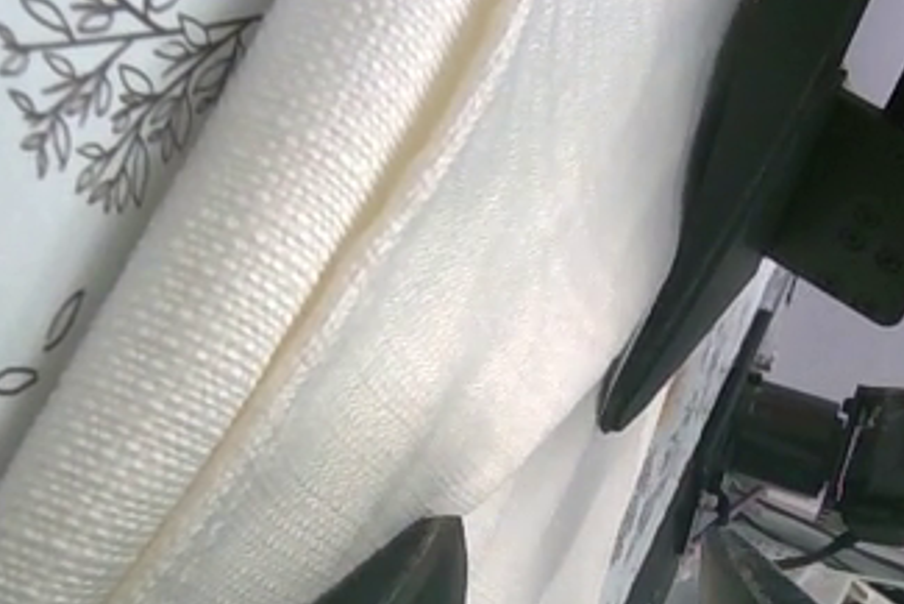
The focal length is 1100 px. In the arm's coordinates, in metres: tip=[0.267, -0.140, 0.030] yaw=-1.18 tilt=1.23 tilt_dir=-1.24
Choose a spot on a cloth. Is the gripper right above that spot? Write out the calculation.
Cloth: pixel (385, 265)
Spot straight below the gripper: (453, 506)
Offset right in the picture ≈ -0.004 m
Offset up in the picture ≈ 0.053 m
Picture right, in the arm's axes = (cos(yaw), sin(yaw)) = (cos(-1.18), sin(-1.18)) = (0.381, -0.925)
Picture up, in the arm's axes = (-sin(yaw), cos(yaw)) = (0.925, 0.381)
Move = offset right * picture right + offset up * picture up = -0.004 * (0.381, -0.925) + 0.053 * (0.925, 0.381) = (0.048, 0.024) m
Target = tip + move = (0.267, -0.140) + (0.048, 0.024) = (0.315, -0.116) m
Distance to move = sqrt(0.048^2 + 0.024^2) = 0.054 m
Lined up (within 0.02 m)? 0.054 >= 0.02, so no
